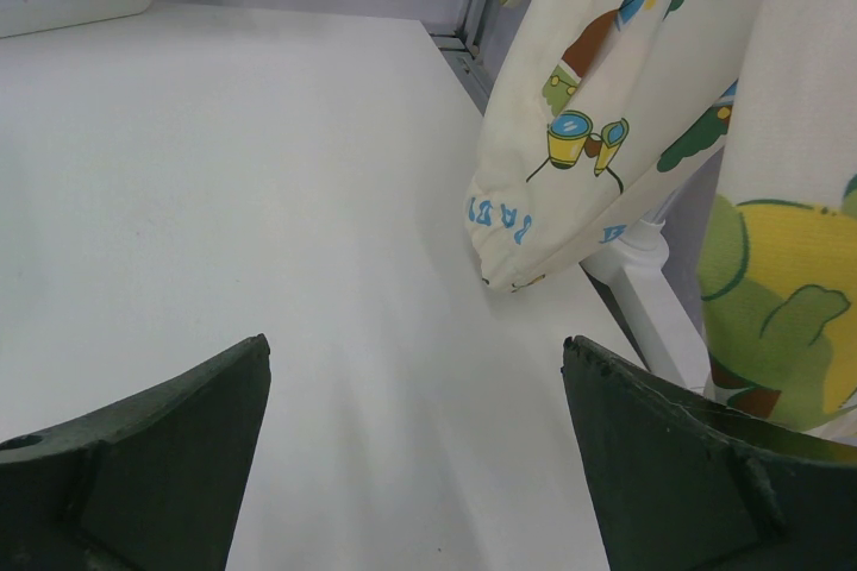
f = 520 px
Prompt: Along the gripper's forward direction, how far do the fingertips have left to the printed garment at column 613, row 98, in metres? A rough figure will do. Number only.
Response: 0.10

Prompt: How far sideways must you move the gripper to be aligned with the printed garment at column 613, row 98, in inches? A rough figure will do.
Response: right by 3

